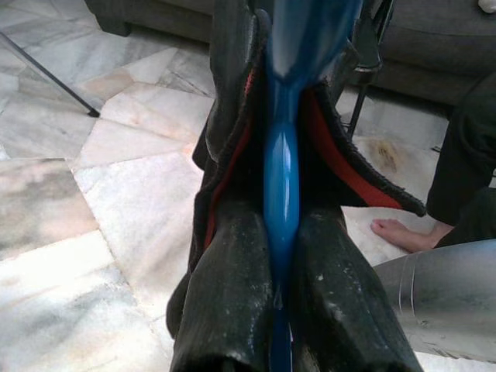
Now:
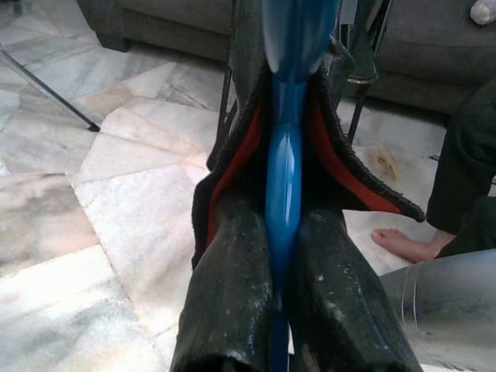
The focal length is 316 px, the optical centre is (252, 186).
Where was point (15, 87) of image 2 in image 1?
[14, 70]
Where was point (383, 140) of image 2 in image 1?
[385, 131]
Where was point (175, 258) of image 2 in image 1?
[174, 244]
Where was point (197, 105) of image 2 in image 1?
[198, 92]
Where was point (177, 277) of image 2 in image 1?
[176, 263]
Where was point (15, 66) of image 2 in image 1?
[13, 48]
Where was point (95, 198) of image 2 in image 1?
[95, 184]
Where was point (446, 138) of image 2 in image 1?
[449, 129]
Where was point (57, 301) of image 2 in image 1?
[57, 284]
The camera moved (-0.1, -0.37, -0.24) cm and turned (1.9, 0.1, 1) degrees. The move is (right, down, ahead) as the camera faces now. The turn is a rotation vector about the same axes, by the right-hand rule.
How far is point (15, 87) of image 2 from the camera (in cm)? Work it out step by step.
In image 1: (14, 70)
Lens distortion: small
Corrected for the turn = (14, 70) rotated by (-1.9, -0.1, -1) degrees = (14, 86)
Parallax in x = 14 − 15 = -1 px, too small to triangulate
Depth ≈ 120.4 cm
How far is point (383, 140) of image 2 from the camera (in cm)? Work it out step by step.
In image 1: (385, 131)
Lens distortion: small
Corrected for the turn = (385, 131) rotated by (-1.9, -0.1, -1) degrees = (383, 139)
Parallax in y = 139 − 140 = -1 px, too small to triangulate
Depth ≈ 124.4 cm
